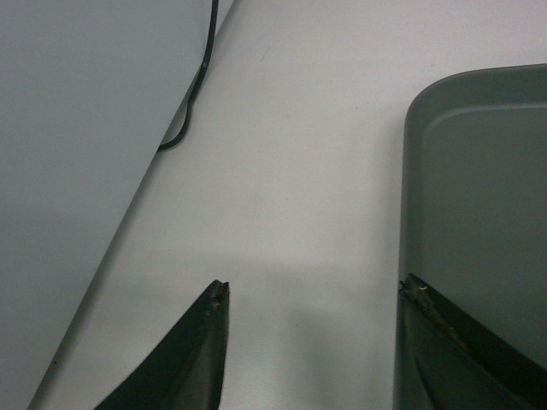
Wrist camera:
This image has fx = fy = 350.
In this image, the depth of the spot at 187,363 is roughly 7.1 centimetres.
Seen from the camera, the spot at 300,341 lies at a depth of 13.2 centimetres.
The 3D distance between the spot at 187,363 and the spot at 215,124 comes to 17.8 centimetres.
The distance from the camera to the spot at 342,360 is 12.7 centimetres.
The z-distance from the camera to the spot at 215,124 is 22.4 centimetres.
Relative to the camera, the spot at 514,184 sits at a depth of 13.9 centimetres.
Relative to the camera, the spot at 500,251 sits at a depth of 12.8 centimetres.
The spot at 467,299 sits 11.4 centimetres from the camera.
